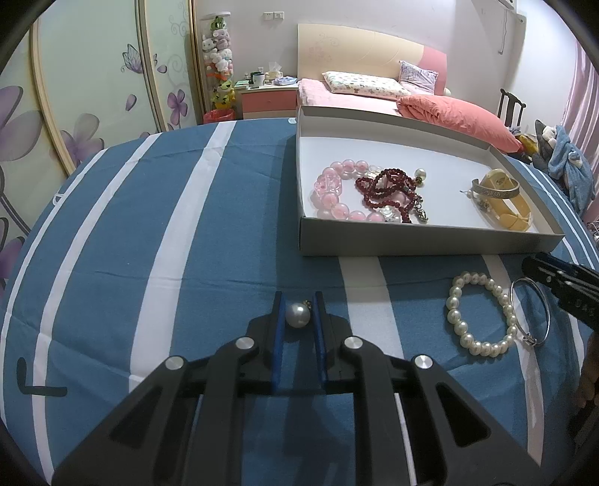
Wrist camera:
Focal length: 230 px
How far off is the point at column 122, row 169 from whoever took this picture? Tell me briefly.
The point at column 122, row 169 sits about 23.2 centimeters away.

What's the z-distance of the point at column 142, row 174 from the camera? Tell me briefly.
I'd say 21.8 centimeters.

checking depth order, the point at column 195, row 90 or the point at column 254, row 187 nearer the camera? Tell me briefly.
It looks like the point at column 254, row 187 is nearer.

please estimate depth for the point at column 357, row 234
Tell me briefly.
Approximately 13.0 centimeters.

Guess how far the point at column 409, row 145 is from the lens. Tell me briefly.
The depth is 26.3 centimeters.

